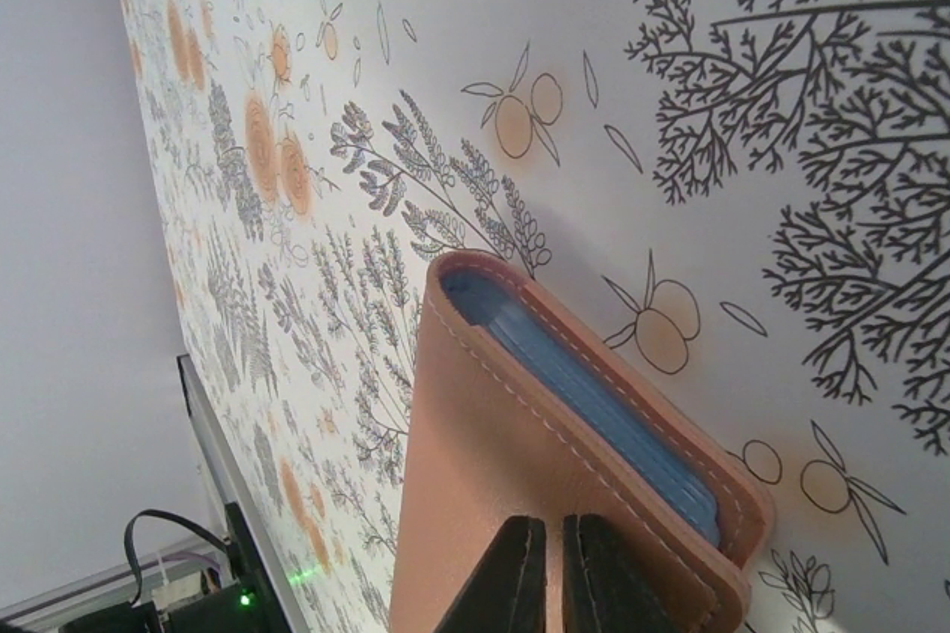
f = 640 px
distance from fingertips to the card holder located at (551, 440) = 16 millimeters
